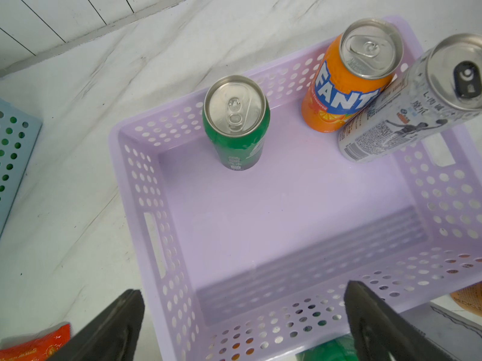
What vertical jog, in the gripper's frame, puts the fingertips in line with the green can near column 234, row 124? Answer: The up/down move of the end effector in its own frame that lines it up with the green can near column 234, row 124 is 5.0 cm up.
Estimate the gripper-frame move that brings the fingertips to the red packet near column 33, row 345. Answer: Go 25.2 cm to the left, 20.2 cm down and 7.9 cm forward.
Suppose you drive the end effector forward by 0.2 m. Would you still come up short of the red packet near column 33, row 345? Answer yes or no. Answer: no
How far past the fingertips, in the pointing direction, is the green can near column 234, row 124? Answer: Approx. 10.9 cm.
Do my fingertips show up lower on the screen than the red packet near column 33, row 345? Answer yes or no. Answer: No.
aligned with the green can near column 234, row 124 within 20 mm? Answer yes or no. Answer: no
